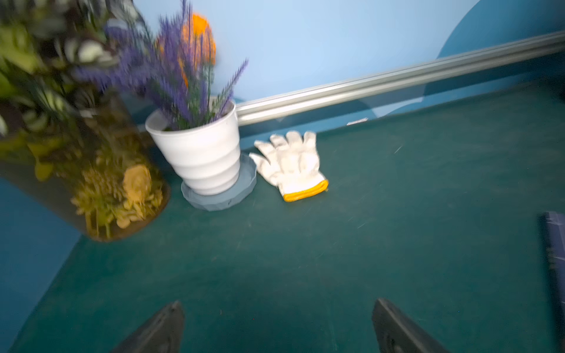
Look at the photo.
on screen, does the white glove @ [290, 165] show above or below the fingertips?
above
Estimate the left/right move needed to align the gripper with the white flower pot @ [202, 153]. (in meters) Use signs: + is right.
-0.100
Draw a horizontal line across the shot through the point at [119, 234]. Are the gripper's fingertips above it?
no
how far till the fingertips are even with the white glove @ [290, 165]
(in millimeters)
238
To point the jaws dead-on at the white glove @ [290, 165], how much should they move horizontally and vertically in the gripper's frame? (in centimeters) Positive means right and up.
[1.8, -3.8]
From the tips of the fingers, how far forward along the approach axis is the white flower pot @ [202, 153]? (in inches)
7.0
